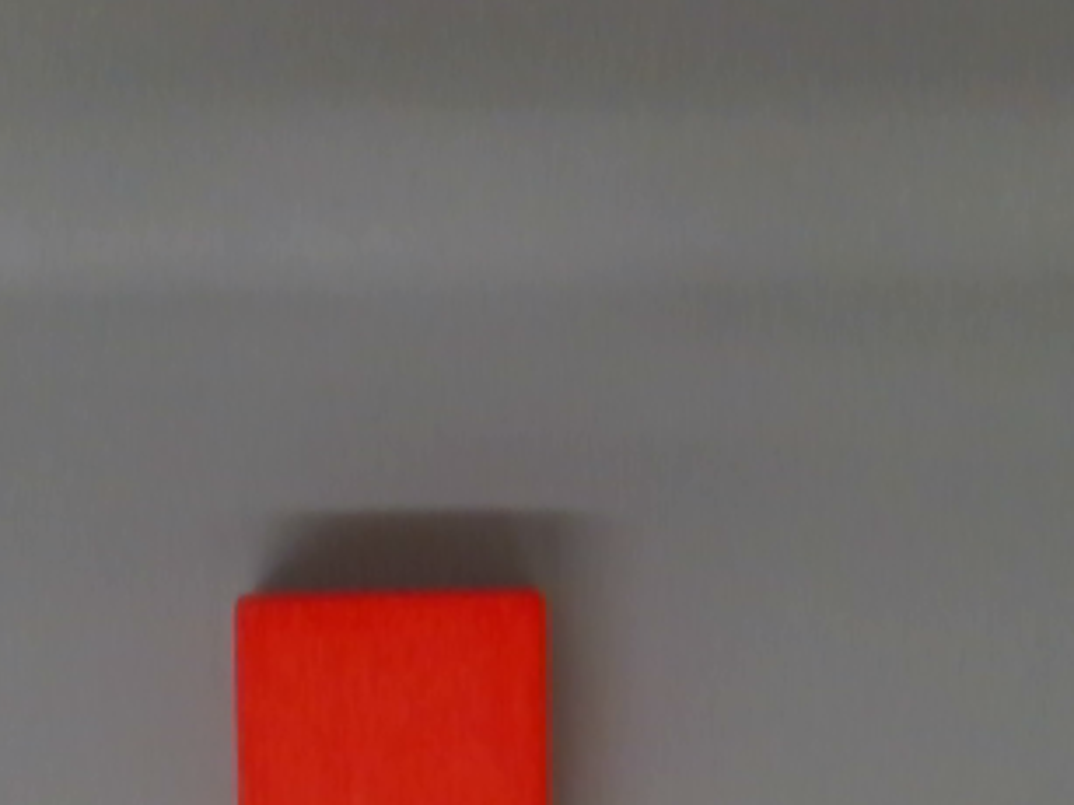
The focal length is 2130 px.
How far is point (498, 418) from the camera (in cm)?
32.3
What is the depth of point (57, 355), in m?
0.323
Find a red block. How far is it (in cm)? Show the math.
Location: (390, 708)
Opposite edges: (238, 749), (545, 743)
Apparent size = √((545 − 238)² + (749 − 743)²) = 307 px
True size ≈ 4.4 cm
Distance = focal length × true size ÷ apparent size = 2130 × 4.4 ÷ 307 = 30.5 cm
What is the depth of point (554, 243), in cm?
32.1
